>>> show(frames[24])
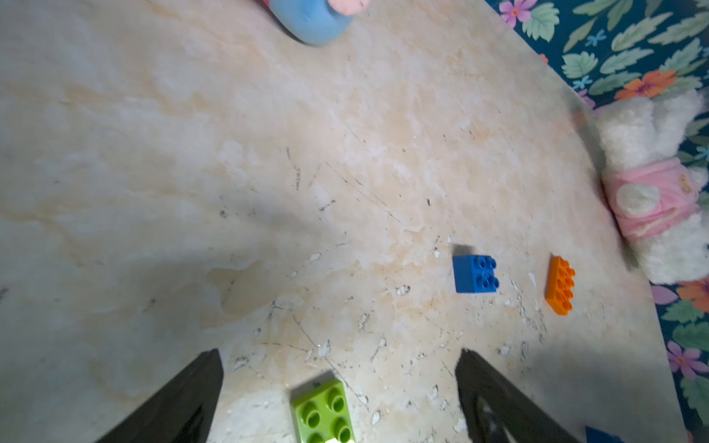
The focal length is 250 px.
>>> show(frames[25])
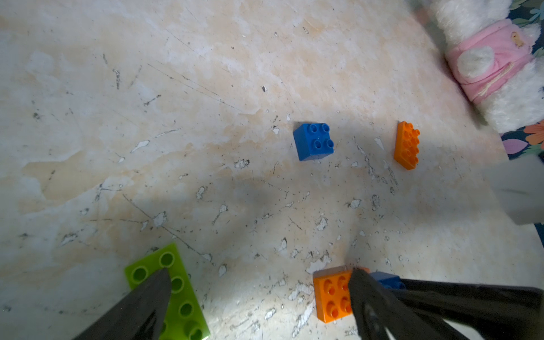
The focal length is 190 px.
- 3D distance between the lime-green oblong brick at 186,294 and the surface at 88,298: 56 millimetres
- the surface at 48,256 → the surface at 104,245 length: 27 millimetres
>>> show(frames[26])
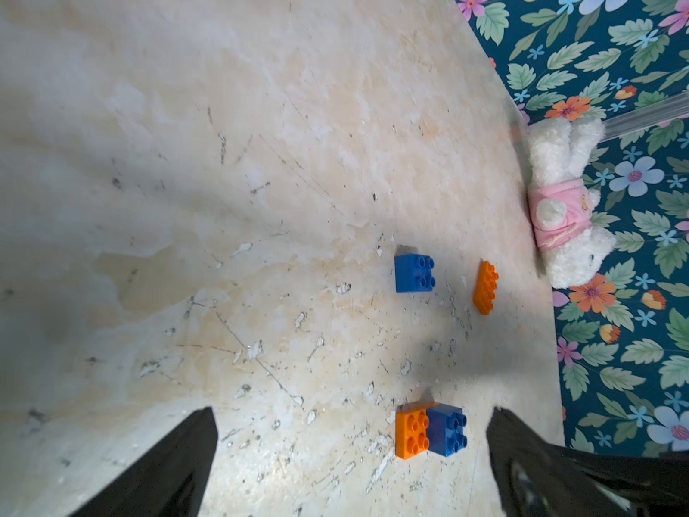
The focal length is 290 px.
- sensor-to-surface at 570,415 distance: 669 millimetres
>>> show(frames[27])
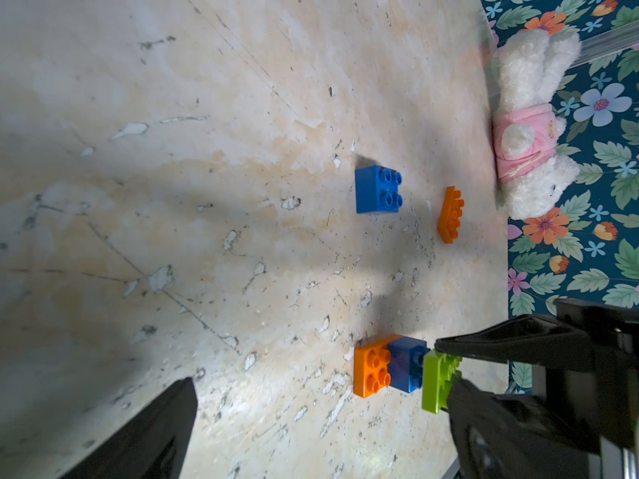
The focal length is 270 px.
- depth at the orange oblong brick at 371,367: 193 millimetres
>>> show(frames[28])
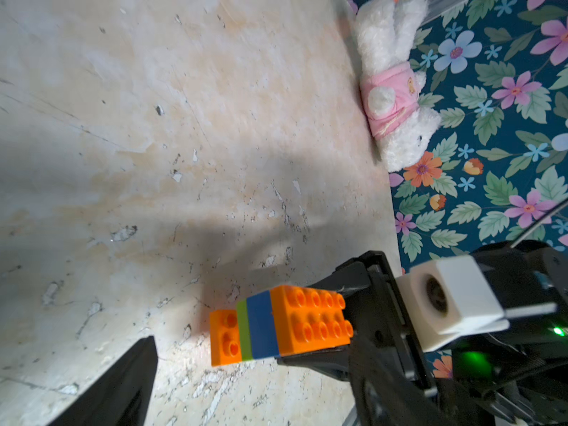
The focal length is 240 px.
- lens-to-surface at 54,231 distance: 109 millimetres
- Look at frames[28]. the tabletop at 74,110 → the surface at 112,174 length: 38 millimetres
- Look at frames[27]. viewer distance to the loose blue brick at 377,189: 193 millimetres
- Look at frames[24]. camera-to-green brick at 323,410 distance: 143 millimetres
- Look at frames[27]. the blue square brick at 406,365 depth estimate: 197 millimetres
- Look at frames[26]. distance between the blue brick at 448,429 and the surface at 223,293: 207 millimetres
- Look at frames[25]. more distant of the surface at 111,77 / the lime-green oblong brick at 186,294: the surface at 111,77
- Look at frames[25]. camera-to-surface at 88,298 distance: 115 millimetres
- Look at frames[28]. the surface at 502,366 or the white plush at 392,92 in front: the surface at 502,366
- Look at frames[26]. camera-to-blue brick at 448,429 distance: 238 millimetres
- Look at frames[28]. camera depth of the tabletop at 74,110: 122 millimetres
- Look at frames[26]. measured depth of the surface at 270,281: 180 millimetres
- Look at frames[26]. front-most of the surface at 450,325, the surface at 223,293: the surface at 223,293
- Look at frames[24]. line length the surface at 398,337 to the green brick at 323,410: 74 millimetres
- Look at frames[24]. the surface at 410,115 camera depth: 258 millimetres
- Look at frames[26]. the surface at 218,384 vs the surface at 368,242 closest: the surface at 218,384
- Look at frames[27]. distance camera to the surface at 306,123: 172 millimetres
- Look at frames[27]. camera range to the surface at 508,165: 524 millimetres
